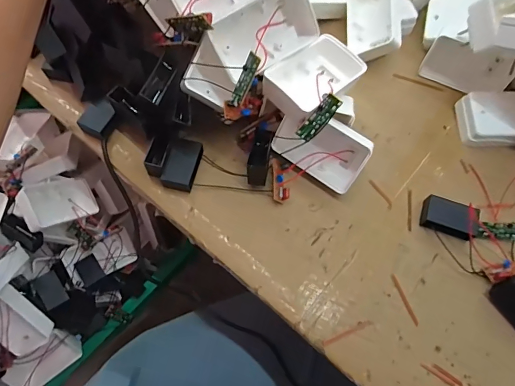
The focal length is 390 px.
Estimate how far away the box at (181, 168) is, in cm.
38.9
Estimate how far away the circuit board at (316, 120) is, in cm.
33.3
